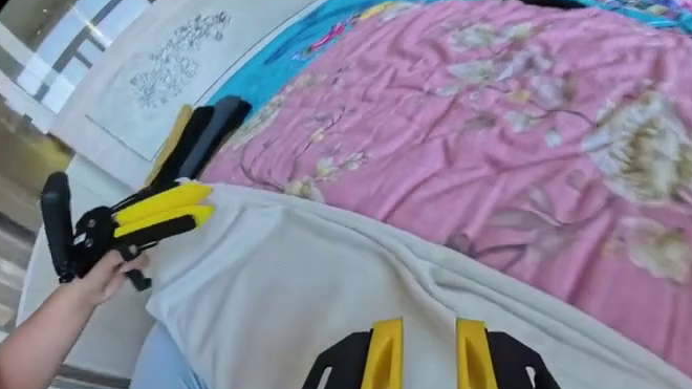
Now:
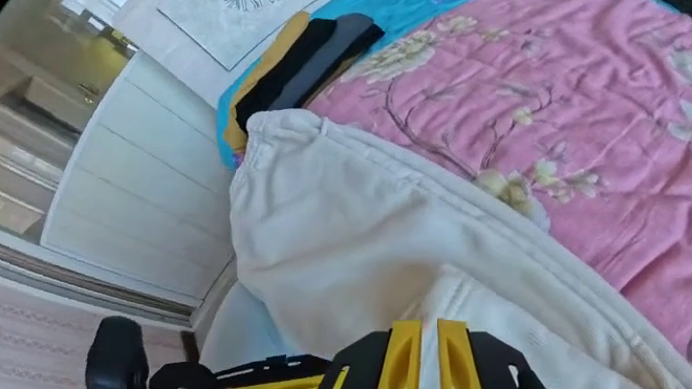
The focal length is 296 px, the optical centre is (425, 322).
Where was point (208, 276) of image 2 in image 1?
hidden
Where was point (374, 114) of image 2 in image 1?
[233, 171]
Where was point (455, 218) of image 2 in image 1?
[258, 219]
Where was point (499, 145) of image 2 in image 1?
[298, 161]
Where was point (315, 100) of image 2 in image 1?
[203, 172]
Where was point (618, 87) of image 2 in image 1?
[395, 82]
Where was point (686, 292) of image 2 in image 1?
[436, 201]
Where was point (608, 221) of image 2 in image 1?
[364, 180]
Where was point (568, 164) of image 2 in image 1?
[342, 154]
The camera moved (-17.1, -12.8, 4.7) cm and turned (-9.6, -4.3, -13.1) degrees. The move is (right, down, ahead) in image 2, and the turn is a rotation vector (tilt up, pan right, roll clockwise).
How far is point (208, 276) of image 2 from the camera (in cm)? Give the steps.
Match in image 1: hidden, so can't triangulate
Estimated depth ≈ 127.8 cm
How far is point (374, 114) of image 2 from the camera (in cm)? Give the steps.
Match in image 1: (233, 171)
Lens distortion: too large to triangulate
Estimated depth ≈ 35.6 cm
